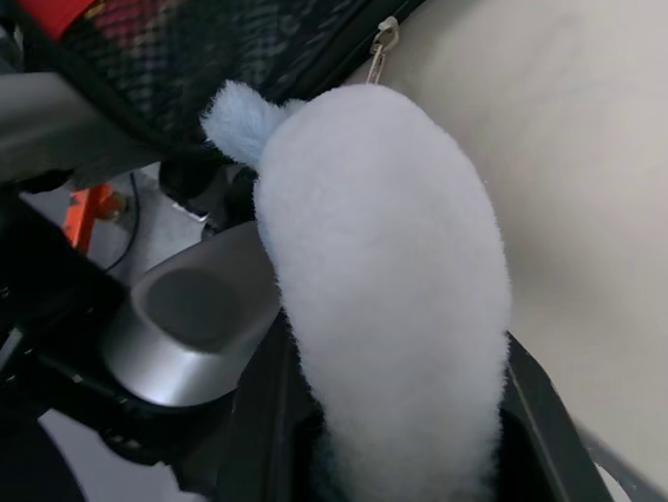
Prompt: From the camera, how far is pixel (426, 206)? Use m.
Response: I'd say 0.061m.

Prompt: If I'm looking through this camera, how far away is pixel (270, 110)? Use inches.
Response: I'd say 3.3in.

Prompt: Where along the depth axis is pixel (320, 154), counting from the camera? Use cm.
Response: I'd estimate 6.4cm.

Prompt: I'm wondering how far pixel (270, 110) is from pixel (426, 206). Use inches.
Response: roughly 1.5in

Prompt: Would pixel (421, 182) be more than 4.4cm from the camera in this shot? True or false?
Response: True.

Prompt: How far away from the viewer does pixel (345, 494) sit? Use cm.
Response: Somewhere near 6.3cm.

